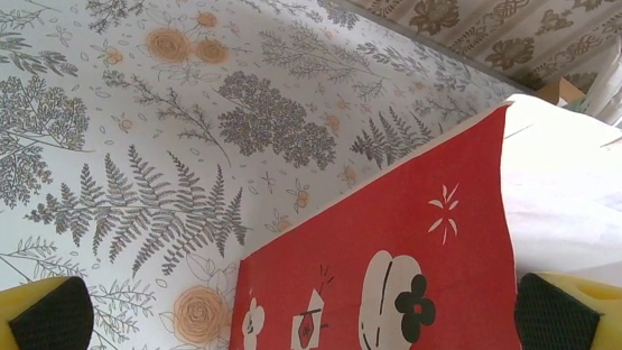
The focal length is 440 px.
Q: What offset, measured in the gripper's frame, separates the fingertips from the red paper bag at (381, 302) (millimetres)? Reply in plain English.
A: The fingertips need to go 31mm to the right, 57mm down and 52mm forward.
